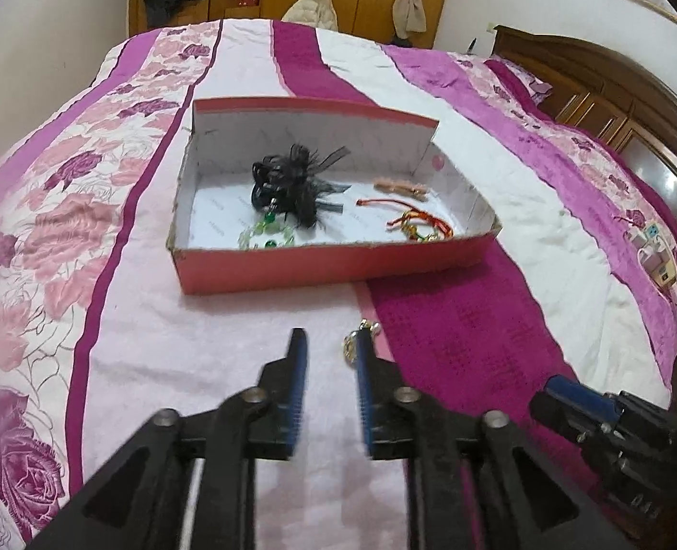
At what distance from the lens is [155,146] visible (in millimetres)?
295

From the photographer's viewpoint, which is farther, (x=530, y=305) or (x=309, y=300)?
(x=530, y=305)

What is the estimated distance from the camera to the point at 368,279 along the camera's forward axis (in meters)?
0.230

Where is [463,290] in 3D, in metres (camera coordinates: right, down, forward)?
(0.111, 0.014, 0.245)

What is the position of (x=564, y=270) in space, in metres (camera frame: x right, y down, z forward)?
(0.285, -0.003, 0.292)

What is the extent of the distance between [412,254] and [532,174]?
0.473 m

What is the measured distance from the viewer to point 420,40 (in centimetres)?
198.7

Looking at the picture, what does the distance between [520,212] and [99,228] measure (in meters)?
0.505

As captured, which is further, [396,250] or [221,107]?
[221,107]

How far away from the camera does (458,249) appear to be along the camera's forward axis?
0.229m

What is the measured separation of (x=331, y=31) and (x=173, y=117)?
95.9 cm

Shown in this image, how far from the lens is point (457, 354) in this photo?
0.200 metres

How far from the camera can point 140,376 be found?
0.471 ft

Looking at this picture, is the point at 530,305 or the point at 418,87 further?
the point at 418,87

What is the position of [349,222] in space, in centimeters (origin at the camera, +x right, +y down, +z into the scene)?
(1.0, -4.9, 27.0)

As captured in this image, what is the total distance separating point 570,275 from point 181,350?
41.5 cm

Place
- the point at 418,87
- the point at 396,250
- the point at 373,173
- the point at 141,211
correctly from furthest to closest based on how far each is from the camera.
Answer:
the point at 418,87 → the point at 373,173 → the point at 141,211 → the point at 396,250

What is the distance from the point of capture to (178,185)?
0.619ft

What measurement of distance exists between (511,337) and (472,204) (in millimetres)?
145

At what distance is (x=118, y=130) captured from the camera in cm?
31.4

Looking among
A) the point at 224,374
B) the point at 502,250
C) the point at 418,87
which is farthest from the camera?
the point at 418,87

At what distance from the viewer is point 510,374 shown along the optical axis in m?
0.193

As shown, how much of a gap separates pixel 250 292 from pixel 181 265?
5.4 cm
